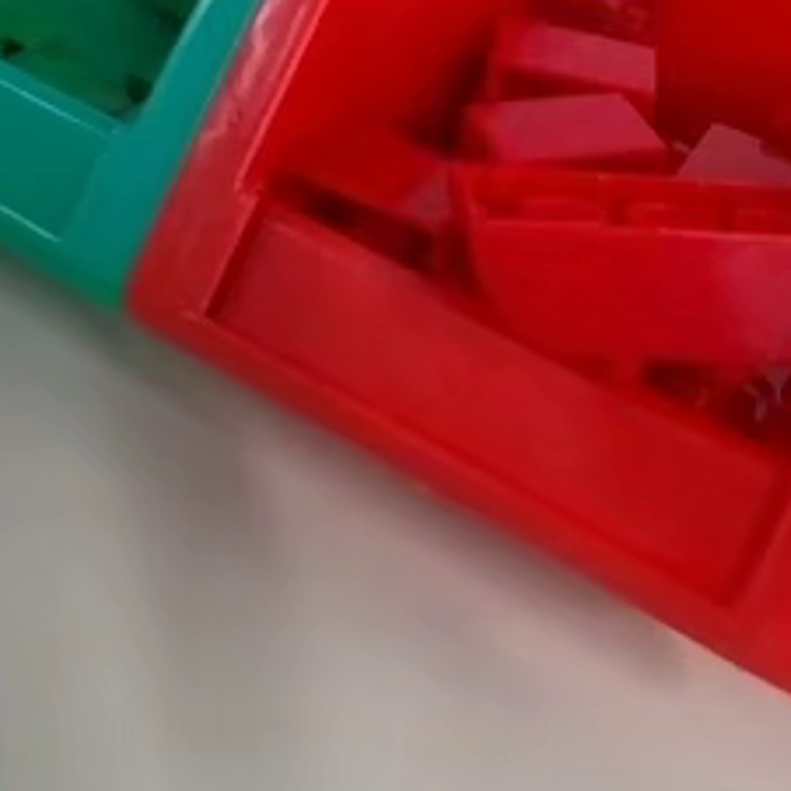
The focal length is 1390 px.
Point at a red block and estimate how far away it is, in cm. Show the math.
Pixel: (540, 127)
Endpoints: (463, 131), (652, 131)
Apparent span = 652 − 463 = 189 px
Actual span ≈ 3.4 cm
Depth = focal length × actual span ÷ apparent span = 1390 × 3.4 ÷ 189 = 25.0 cm
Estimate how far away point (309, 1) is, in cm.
22.3
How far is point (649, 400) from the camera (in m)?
0.20
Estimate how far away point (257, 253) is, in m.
0.22
